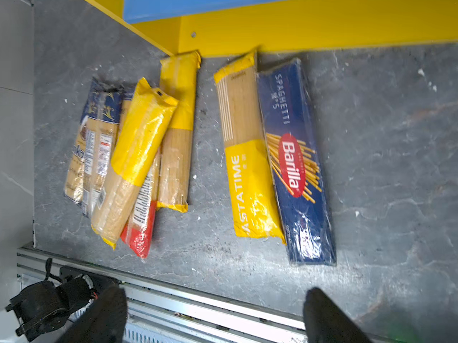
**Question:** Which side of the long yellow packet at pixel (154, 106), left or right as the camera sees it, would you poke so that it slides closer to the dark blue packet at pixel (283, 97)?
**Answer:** left

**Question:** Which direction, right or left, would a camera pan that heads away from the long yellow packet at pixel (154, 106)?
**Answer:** right

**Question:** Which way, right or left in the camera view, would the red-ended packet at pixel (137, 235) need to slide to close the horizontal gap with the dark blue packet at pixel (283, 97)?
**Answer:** right

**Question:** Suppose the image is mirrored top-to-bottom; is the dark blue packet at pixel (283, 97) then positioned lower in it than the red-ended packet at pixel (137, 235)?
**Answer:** yes

